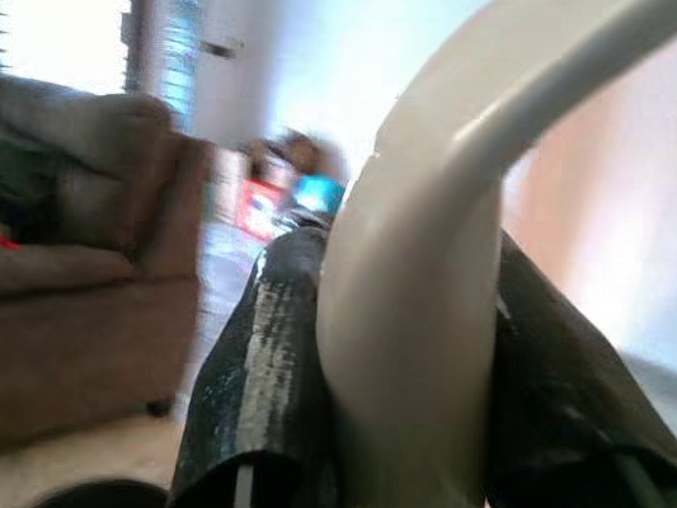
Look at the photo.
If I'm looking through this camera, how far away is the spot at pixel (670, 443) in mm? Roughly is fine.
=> 78
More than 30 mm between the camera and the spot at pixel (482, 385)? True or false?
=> True
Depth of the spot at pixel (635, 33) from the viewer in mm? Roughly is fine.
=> 68
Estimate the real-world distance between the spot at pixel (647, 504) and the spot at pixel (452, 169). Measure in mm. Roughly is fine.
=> 53
